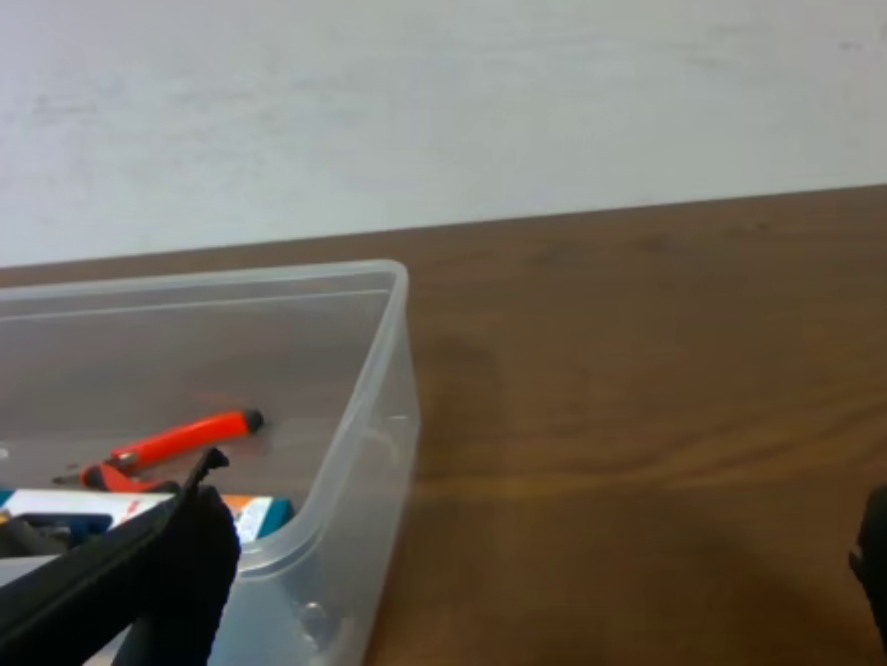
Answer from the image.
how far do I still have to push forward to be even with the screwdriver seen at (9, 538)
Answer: Approx. 0.121 m.
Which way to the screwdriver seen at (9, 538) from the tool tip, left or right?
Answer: Left.
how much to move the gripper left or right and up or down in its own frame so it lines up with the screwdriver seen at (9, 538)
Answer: Left 0.213 m; down 0.122 m.
